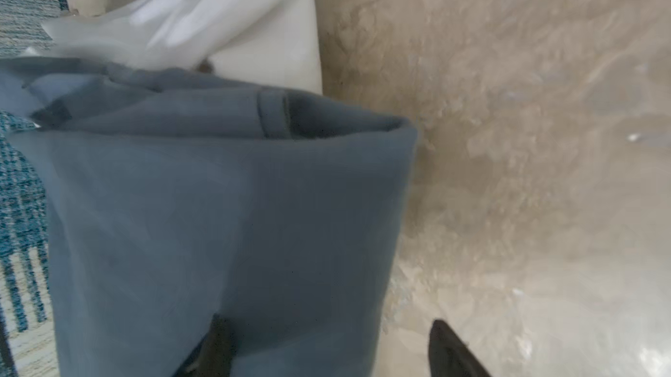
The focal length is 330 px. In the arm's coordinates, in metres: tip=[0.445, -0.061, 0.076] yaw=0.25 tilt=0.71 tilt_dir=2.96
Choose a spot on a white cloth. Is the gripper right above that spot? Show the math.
White cloth: at (243, 14)
Going straight down, the gripper lands at: (408, 254)
Error right in the picture ≈ -0.042 m
Error up in the picture ≈ 0.088 m
Picture right, in the arm's axes = (cos(yaw), sin(yaw)) = (cos(0.25), sin(0.25)) = (0.969, 0.247)
Picture up, in the arm's axes = (-sin(yaw), cos(yaw)) = (-0.247, 0.969)
Move = error right * picture right + error up * picture up = -0.042 * (0.969, 0.247) + 0.088 * (-0.247, 0.969) = (-0.062, 0.075) m
New position = tip + move = (0.445, -0.061) + (-0.062, 0.075) = (0.383, 0.014) m
Distance to move = sqrt((-0.062)^2 + 0.075^2) = 0.097 m
Lined up (within 0.02 m)? 0.097 >= 0.02, so no
